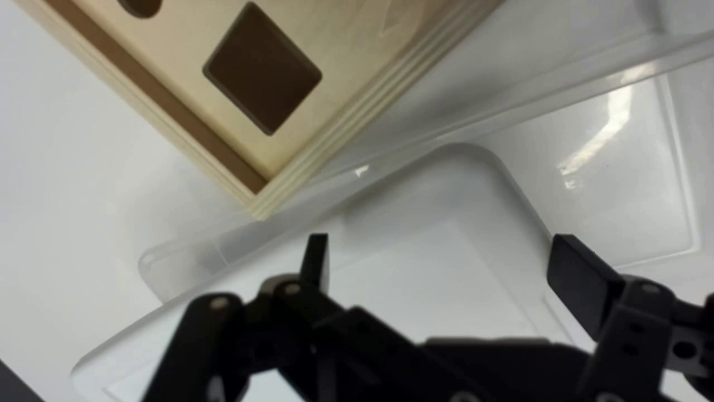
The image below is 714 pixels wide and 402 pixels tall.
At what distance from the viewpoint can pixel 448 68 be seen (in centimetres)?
17.6

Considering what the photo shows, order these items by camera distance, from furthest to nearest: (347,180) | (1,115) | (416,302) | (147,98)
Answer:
1. (1,115)
2. (347,180)
3. (416,302)
4. (147,98)

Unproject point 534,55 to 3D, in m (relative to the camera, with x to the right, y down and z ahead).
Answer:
(0.072, -0.061, 0.169)

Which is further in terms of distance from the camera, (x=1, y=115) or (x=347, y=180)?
(x=1, y=115)

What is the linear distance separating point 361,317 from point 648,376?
0.187 feet

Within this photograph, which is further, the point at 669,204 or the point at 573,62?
the point at 669,204

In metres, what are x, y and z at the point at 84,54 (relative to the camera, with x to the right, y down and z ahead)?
(-0.099, -0.053, 0.147)

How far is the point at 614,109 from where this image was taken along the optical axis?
17.8cm

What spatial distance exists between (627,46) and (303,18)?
0.128 metres

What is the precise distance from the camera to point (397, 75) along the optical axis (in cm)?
12.7

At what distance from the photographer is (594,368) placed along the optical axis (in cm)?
7.7

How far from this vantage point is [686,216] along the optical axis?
193 millimetres

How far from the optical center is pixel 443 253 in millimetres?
162

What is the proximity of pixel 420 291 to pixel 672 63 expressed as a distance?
13.6cm

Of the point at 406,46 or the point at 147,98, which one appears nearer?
the point at 406,46

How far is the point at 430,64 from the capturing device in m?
0.124

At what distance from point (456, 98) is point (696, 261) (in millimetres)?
147

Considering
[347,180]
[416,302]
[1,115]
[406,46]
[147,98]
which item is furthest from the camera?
[1,115]

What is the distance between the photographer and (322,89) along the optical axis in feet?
0.477

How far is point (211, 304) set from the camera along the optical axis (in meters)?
0.106

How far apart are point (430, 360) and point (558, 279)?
94 mm

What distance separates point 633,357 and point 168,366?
96 mm

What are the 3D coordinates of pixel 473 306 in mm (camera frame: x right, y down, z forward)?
(48, 44, 173)
